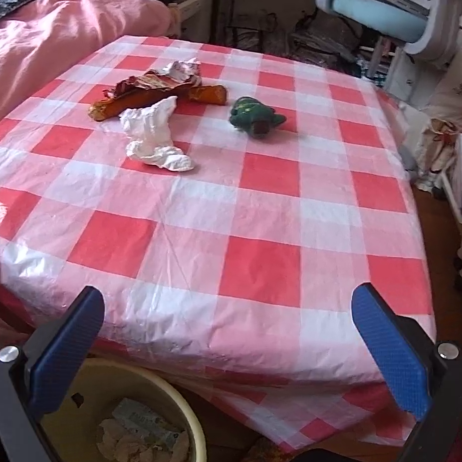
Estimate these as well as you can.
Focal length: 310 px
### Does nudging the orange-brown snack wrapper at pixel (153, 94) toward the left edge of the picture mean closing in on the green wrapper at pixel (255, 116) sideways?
No.

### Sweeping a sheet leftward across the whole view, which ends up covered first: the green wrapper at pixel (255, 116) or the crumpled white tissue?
The green wrapper.

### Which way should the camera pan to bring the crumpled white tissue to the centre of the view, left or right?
Left.

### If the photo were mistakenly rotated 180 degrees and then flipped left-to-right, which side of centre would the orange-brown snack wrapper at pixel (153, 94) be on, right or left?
Left.

